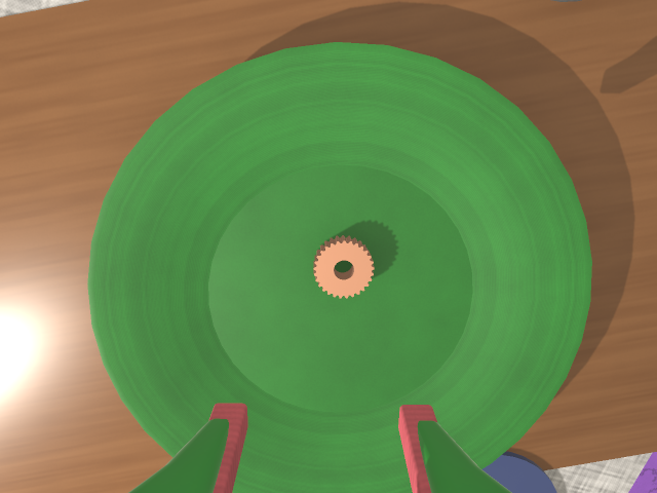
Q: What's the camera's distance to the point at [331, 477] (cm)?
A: The point at [331, 477] sits 24.0 centimetres from the camera.
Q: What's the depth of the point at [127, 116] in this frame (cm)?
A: The estimated depth of the point at [127, 116] from the camera is 20.2 centimetres.
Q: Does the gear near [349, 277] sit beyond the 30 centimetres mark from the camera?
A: no
